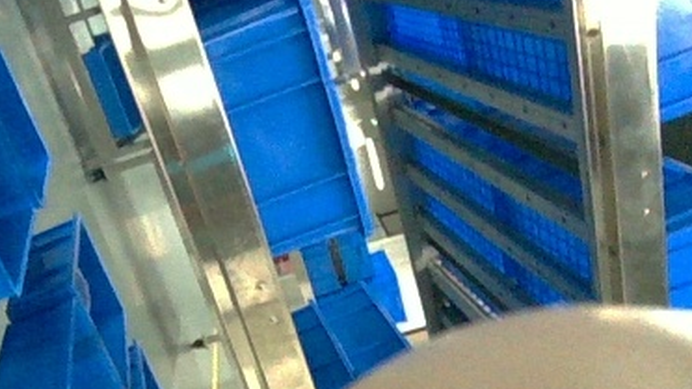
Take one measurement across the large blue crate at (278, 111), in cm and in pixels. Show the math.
Actual size ≈ 14.2 cm
Opposite edges: (231, 126), (336, 95)
Size in the image = √((336 − 231)² + (126 − 95)²) = 109 px
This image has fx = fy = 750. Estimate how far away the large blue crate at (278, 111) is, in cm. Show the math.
Depth = focal length × actual size ÷ size in the image = 750 × 14.2 ÷ 109 = 97.7 cm
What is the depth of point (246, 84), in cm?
95.2
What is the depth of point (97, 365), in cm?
169.6
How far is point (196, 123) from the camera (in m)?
0.945
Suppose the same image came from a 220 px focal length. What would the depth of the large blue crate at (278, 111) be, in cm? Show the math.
Depth = focal length × actual size ÷ size in the image = 220 × 14.2 ÷ 109 = 28.7 cm
